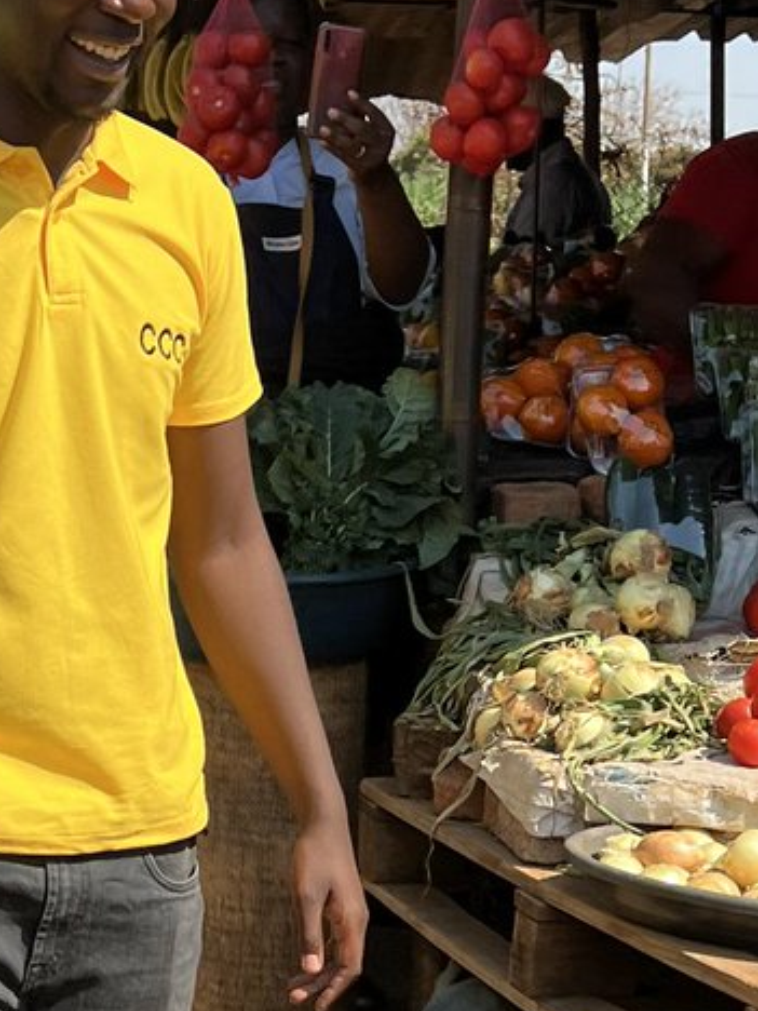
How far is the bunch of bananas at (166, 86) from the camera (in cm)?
777.0
